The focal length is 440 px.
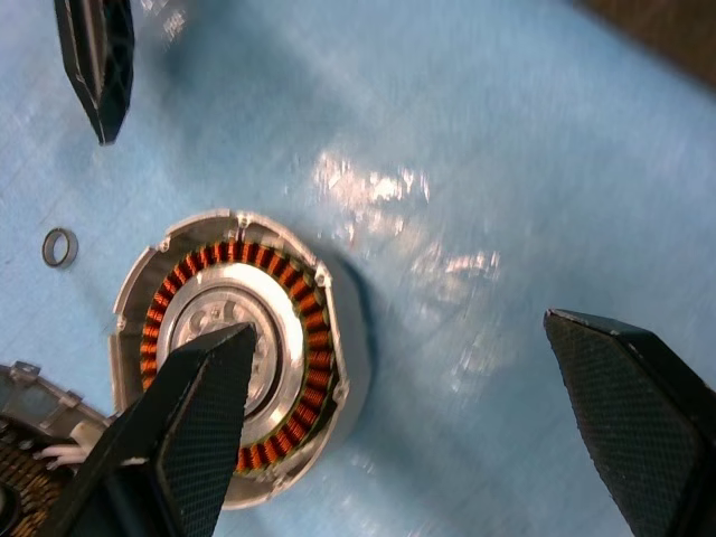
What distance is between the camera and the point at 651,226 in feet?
0.405

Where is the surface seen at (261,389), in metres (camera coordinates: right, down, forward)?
(-0.030, 0.036, 0.135)

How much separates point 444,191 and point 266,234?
0.059 metres

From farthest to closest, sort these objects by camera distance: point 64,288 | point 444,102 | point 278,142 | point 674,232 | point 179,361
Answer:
1. point 64,288
2. point 278,142
3. point 444,102
4. point 674,232
5. point 179,361

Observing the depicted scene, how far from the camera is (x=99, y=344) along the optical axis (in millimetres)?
192

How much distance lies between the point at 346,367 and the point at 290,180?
0.075 metres

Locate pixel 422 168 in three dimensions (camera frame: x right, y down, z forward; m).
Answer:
(0.021, -0.035, 0.146)

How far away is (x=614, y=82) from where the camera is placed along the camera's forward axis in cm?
12.8

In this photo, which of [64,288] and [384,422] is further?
[64,288]

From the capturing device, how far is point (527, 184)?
0.442ft

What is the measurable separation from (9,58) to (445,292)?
249 mm

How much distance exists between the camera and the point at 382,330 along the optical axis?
0.490ft

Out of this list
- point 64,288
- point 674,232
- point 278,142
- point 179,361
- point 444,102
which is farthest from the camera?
point 64,288

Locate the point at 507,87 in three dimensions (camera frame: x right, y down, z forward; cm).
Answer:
(4.7, -5.9, 13.8)

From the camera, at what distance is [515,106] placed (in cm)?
13.7

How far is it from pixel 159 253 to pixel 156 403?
97 millimetres

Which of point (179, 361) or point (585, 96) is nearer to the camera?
point (179, 361)

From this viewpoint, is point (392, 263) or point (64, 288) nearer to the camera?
point (392, 263)

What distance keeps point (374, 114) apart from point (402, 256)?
5.1cm

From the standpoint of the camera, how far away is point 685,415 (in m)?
0.062

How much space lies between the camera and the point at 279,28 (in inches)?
6.56

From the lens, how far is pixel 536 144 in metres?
0.134

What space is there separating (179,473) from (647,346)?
79mm
